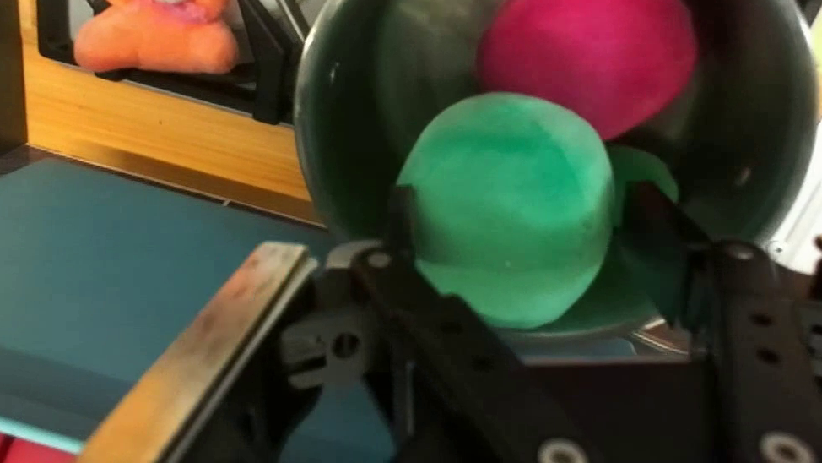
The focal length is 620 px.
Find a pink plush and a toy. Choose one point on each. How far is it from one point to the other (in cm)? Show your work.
Pink plush: pixel (589, 43), depth ≈ 17.2 cm
Toy: pixel (507, 168), depth ≈ 15.5 cm
Gap across the image ≈ 4.2 cm
Depth gap = 17.2 - 15.5 = 1.7 cm
Distance = √(gap across the image² + depth gap²) = √(4.2² + 1.7²) = 4.5 cm
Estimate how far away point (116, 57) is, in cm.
22.1
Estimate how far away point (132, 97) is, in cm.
28.8
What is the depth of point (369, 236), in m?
0.19
